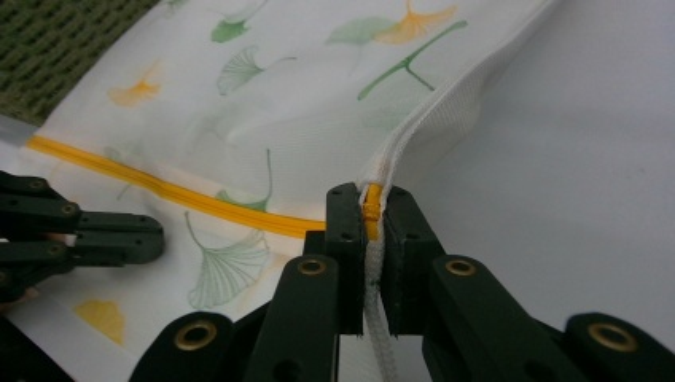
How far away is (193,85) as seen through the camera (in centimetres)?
28.1

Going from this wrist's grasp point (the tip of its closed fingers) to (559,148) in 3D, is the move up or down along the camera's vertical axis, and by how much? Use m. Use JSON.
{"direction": "up", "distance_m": 0.026}

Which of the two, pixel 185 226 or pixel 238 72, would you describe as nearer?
pixel 185 226

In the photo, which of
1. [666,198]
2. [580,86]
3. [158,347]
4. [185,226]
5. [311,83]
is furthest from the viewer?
[311,83]

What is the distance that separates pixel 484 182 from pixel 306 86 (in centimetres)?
13.5

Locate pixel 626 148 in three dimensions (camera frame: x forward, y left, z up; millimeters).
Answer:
(149, -126, 18)

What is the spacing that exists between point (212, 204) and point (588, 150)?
197 mm

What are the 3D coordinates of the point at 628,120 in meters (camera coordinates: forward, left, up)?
(0.156, -0.132, 0.032)

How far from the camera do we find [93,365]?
18.2 cm

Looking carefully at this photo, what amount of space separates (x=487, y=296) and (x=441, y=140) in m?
0.092

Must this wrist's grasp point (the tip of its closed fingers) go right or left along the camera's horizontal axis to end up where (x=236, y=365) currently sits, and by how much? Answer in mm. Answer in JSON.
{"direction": "left", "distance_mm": 25}

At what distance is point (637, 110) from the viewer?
15.6cm

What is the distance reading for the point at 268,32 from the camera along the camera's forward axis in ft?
0.936

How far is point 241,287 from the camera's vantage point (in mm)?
174

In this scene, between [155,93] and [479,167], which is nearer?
[479,167]

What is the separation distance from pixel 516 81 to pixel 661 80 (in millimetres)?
60

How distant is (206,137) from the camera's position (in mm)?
243

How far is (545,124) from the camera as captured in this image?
0.166 metres

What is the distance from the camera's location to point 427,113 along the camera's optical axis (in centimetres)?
12.1

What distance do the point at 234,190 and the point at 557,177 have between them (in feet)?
0.554

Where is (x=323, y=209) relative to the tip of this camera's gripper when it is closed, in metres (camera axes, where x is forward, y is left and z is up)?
(0.071, 0.015, -0.003)

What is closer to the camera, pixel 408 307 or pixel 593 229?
pixel 408 307

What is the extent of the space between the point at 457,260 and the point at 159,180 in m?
0.222

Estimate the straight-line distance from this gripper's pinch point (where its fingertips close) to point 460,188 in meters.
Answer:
0.072

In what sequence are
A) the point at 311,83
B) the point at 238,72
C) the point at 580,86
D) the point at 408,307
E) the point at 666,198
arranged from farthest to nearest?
the point at 238,72 → the point at 311,83 → the point at 580,86 → the point at 666,198 → the point at 408,307

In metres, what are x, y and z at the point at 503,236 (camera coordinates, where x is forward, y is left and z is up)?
(0.146, -0.071, -0.019)

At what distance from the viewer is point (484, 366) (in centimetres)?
4.9
